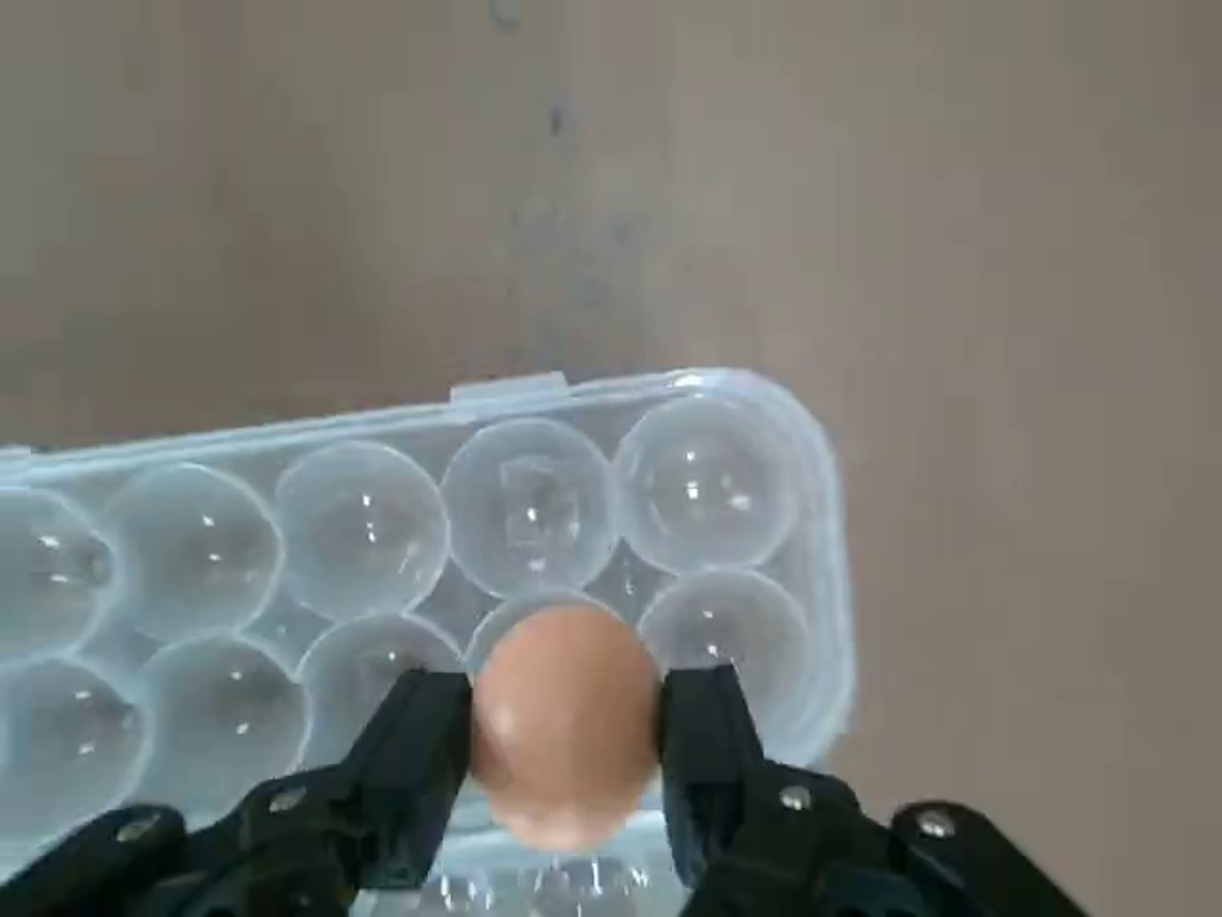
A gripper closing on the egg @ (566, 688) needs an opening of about 3.1 cm.
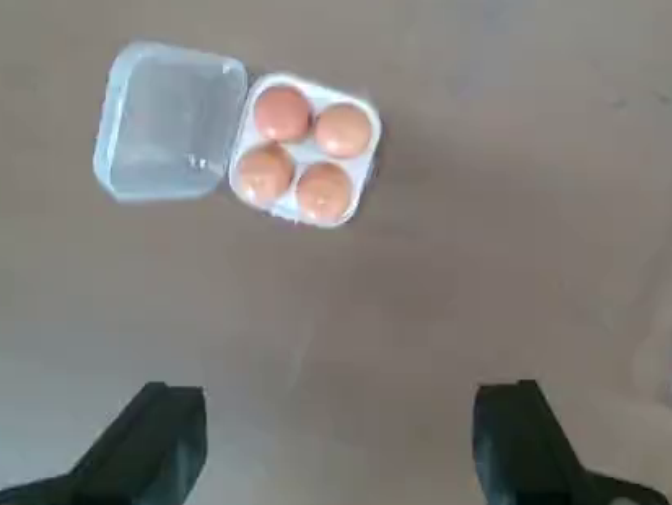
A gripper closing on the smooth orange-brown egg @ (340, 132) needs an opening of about 4.2 cm.
